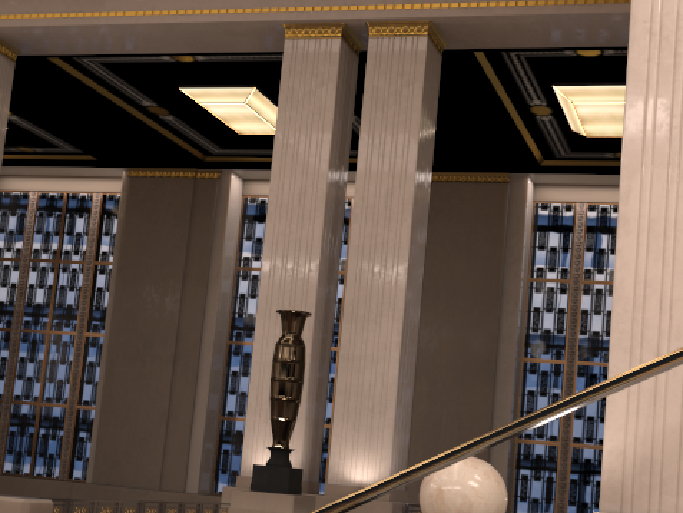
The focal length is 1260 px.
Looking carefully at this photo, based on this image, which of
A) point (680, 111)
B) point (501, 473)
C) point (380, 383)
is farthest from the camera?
point (501, 473)

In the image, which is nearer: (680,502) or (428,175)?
(680,502)

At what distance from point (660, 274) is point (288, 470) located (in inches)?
252

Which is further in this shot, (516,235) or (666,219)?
(516,235)

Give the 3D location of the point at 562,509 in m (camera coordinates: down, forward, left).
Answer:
(4.06, 20.04, -3.54)

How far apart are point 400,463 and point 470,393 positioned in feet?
21.2

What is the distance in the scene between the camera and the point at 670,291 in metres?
6.66

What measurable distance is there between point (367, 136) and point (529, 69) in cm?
290

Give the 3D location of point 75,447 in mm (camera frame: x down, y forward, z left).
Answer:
(3479, 22926, 4837)

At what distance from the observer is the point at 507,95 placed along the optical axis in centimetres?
1721

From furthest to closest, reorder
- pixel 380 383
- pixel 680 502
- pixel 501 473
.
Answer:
pixel 501 473, pixel 380 383, pixel 680 502

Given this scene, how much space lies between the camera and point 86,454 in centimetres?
2283

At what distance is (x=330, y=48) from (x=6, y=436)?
12028 mm

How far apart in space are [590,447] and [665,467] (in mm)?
13962

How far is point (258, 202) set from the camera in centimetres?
2276

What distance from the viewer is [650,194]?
6797 millimetres

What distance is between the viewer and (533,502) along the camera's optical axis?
20224mm

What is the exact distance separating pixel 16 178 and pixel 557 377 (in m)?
11.1

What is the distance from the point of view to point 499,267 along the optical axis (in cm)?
2050

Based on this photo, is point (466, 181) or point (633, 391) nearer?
point (633, 391)

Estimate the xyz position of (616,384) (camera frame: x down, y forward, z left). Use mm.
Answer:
(614, 5994, -1317)

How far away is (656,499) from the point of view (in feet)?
21.2

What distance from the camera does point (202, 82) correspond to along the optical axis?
59.1ft
